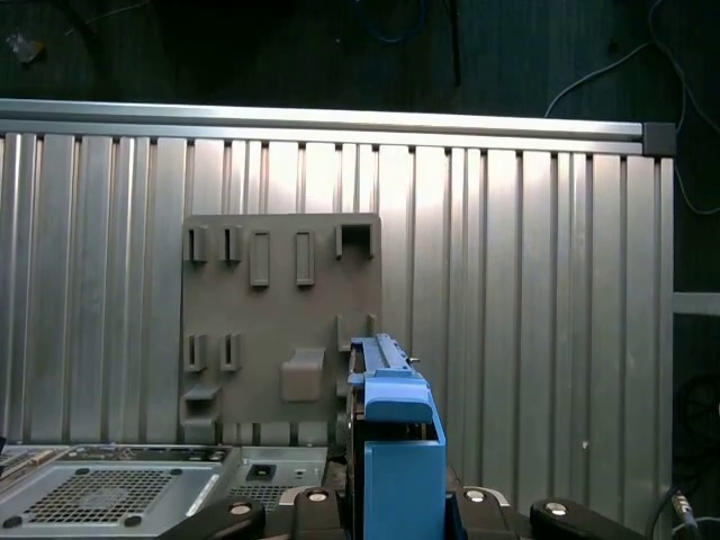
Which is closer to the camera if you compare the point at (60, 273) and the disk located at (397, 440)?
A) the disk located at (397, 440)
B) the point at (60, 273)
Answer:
A
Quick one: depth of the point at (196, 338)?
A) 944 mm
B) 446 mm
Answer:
B
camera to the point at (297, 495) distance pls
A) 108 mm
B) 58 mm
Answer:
A
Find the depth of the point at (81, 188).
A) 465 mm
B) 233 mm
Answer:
A
